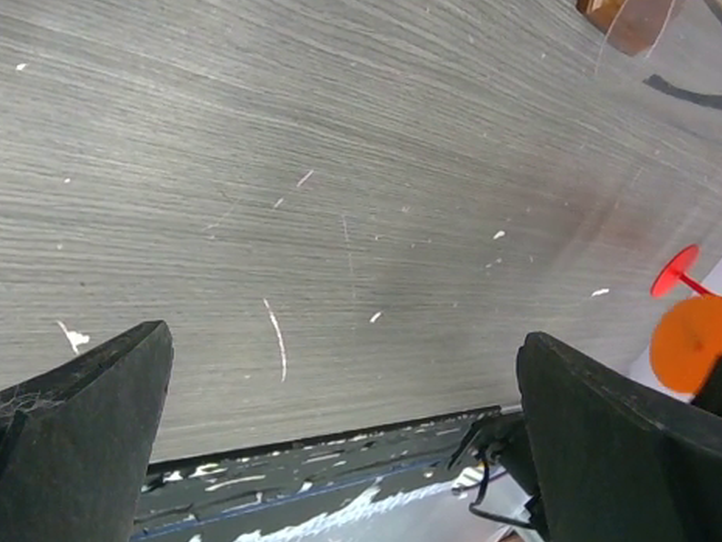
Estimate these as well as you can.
Out of the spot at column 179, row 98 and the spot at column 264, row 427, closest to the camera is the spot at column 179, row 98.
Out of the spot at column 28, row 210 and the spot at column 199, row 533, closest to the camera is the spot at column 28, row 210.
Out of the spot at column 196, row 126 and the spot at column 143, row 524, closest to the camera is the spot at column 196, row 126.
The spot at column 323, row 396 sits 427 mm from the camera.
The vector from the spot at column 323, row 396 to the spot at column 199, row 533 has a length of 137 mm.
Measured in 3D, the distance from the spot at column 179, row 98 to the spot at column 28, row 210 is 70 mm.
